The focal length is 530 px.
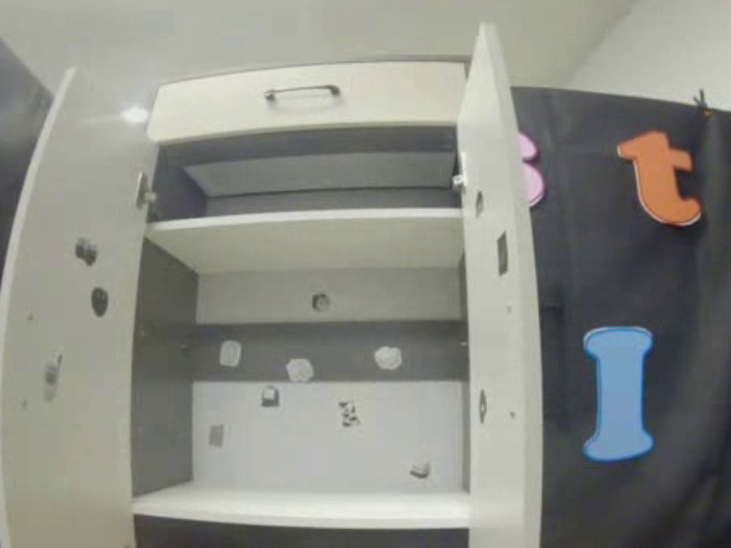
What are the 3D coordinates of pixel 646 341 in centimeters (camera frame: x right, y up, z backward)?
(62.9, -14.8, -103.8)

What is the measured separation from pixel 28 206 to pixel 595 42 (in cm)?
294.4

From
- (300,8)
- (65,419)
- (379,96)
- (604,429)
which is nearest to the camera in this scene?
(65,419)

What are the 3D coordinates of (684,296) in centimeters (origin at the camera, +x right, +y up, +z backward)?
(75.5, -2.7, -107.2)

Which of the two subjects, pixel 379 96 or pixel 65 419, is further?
pixel 379 96

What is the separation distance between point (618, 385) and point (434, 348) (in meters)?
0.44

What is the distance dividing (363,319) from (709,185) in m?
0.99

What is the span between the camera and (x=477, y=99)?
1.979 ft

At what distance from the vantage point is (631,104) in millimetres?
1256

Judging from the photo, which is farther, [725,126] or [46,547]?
[725,126]

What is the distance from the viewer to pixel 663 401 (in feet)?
3.28

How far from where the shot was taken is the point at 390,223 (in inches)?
29.51

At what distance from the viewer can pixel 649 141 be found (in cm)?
119.9

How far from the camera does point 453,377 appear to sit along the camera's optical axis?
951mm

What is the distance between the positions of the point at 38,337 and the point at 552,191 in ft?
3.57

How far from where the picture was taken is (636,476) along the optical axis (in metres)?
0.96

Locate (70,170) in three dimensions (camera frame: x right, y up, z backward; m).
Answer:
(-0.357, 0.161, -0.559)

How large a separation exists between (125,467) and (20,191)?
86.1cm

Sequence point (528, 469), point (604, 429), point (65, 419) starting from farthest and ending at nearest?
point (604, 429) → point (65, 419) → point (528, 469)

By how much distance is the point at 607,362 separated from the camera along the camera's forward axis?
3.390 ft

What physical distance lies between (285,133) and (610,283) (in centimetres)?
78.6

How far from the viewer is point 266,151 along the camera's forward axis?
82.1 cm
